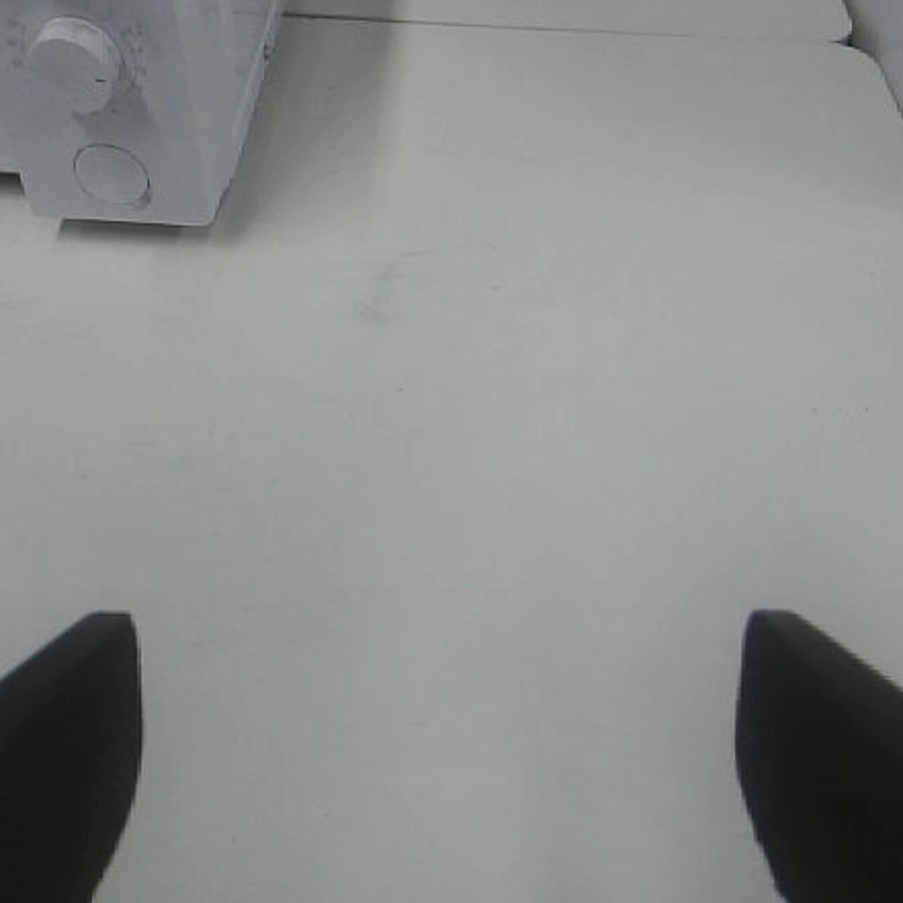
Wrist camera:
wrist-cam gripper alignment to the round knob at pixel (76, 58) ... 14.8 centimetres left / 5.9 centimetres up
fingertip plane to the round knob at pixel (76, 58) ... 36.4 centimetres
